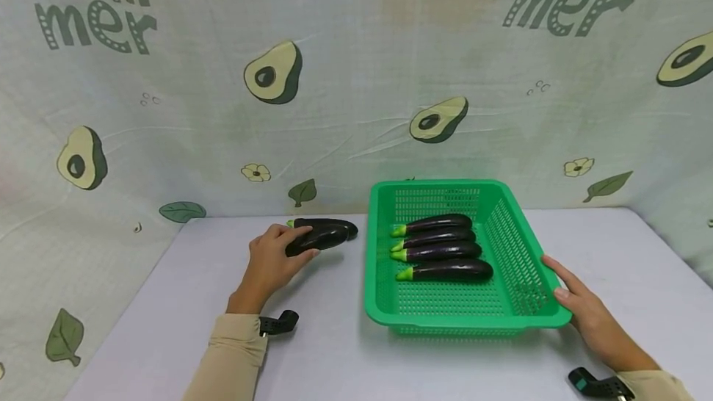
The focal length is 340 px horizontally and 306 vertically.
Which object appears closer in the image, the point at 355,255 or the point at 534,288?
the point at 534,288

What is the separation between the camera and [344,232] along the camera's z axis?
0.592 m

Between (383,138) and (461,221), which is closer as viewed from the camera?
(383,138)

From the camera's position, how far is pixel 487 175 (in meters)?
0.658

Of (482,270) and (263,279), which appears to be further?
(482,270)

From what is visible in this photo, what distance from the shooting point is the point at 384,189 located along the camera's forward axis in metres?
0.670

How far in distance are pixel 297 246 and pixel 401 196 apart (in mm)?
259

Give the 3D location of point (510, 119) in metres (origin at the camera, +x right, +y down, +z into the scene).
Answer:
(0.258, -0.150, 0.561)

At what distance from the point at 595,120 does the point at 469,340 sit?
0.456 meters

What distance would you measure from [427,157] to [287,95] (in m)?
0.276

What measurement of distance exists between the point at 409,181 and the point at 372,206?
117mm

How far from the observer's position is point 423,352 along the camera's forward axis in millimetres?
493

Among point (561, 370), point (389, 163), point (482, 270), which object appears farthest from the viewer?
point (389, 163)

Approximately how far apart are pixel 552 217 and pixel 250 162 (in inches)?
24.97

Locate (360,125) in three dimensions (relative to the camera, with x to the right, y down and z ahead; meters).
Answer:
(0.007, -0.143, 0.580)

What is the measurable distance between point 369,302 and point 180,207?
1.722ft

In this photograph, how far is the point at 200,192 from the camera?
2.414 ft

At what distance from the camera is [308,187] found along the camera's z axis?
0.706 metres

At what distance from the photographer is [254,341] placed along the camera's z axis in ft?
1.484

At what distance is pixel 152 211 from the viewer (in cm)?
68.4

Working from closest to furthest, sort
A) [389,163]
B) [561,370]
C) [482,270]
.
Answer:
[561,370], [482,270], [389,163]

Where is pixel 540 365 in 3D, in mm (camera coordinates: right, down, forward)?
(262, 260, 463)

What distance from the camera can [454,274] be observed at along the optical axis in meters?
0.588
